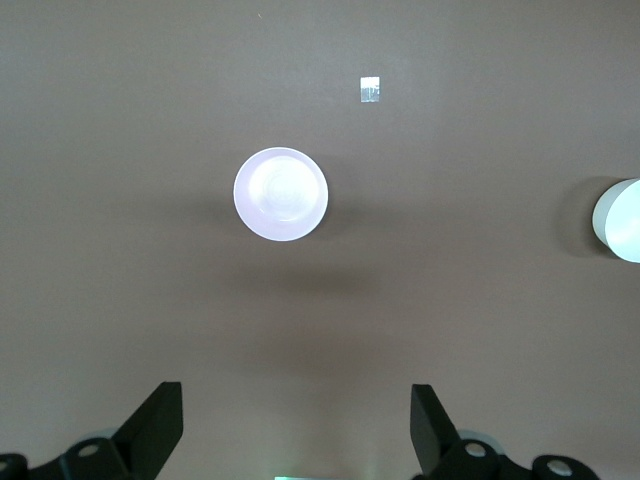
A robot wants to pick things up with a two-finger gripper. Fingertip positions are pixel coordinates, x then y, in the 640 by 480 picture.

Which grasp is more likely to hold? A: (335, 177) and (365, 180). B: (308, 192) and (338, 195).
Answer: B

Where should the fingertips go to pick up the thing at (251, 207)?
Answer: [[307, 208], [327, 219]]

